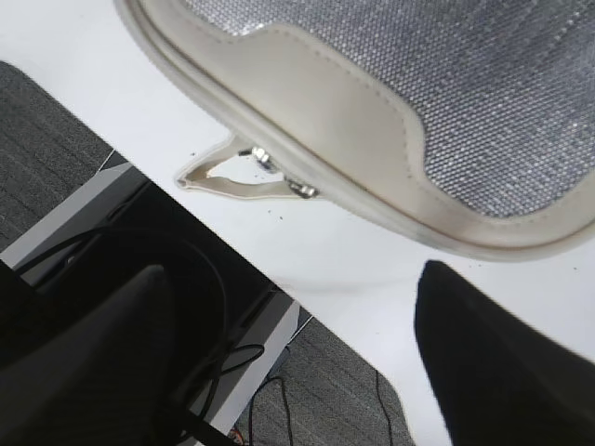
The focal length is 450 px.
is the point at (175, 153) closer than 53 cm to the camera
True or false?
true
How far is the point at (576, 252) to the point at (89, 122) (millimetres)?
299
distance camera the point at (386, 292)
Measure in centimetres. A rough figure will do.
28
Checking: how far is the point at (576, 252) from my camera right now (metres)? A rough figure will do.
0.26
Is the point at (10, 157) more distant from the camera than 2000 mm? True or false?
false
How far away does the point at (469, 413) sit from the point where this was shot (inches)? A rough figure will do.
4
